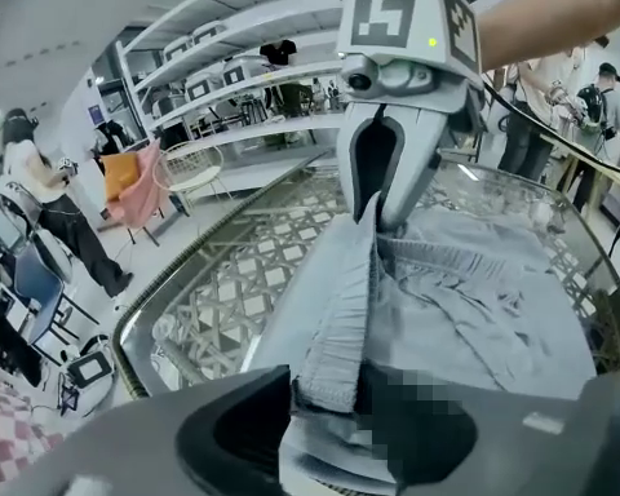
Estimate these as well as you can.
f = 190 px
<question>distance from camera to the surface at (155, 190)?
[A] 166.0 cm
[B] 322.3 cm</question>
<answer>A</answer>
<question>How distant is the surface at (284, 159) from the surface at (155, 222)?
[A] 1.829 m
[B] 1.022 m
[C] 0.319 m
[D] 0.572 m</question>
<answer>A</answer>
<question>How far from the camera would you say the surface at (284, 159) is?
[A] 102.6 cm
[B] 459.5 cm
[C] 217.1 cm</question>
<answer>C</answer>
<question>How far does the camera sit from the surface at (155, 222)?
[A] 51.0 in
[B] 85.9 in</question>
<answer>B</answer>
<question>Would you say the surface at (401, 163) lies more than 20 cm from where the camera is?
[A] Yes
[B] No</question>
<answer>B</answer>
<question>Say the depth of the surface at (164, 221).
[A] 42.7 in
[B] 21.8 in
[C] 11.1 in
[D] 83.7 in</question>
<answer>D</answer>
